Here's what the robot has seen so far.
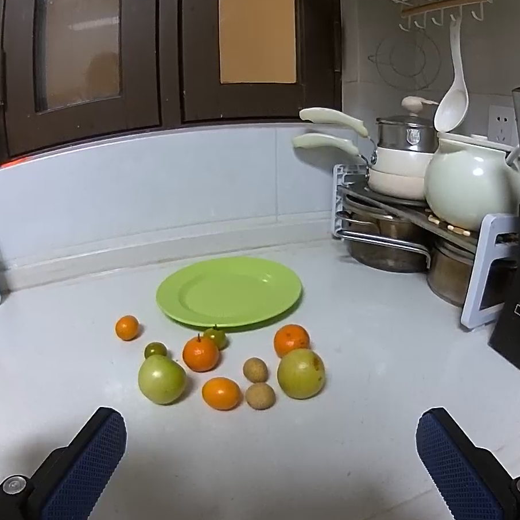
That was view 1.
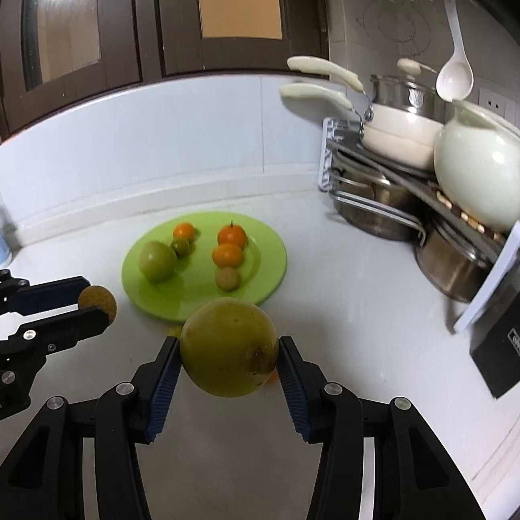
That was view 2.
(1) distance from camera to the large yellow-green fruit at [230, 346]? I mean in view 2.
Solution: 9.5cm.
